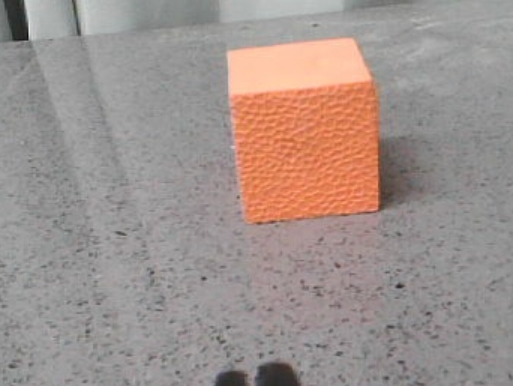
pebbled orange cube (x, y) = <303, 128>
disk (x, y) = no disk visible
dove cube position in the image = can't see any dove cube
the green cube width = not found
